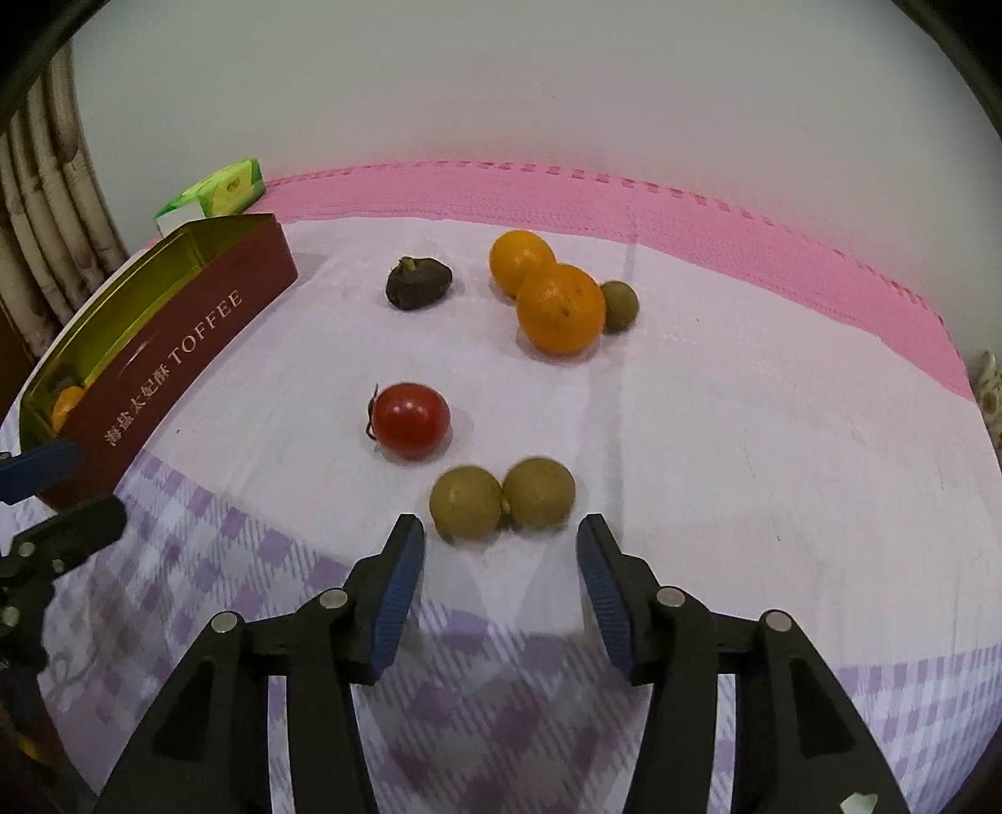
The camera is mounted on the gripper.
Question: Wedging a spacer between the small brown fruit at pixel x=619, y=304 and the red tomato at pixel x=411, y=420, should it be placed just left or right of the small brown fruit at pixel x=619, y=304 in the image? Format: JSON
Answer: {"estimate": "left"}

Question: In photo terms, if a rope tied to the gold-lined toffee tin at pixel x=182, y=339 is pulled leftwards, does the gold-lined toffee tin at pixel x=182, y=339 move toward the centre or away from the centre? Format: JSON
Answer: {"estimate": "away from the centre"}

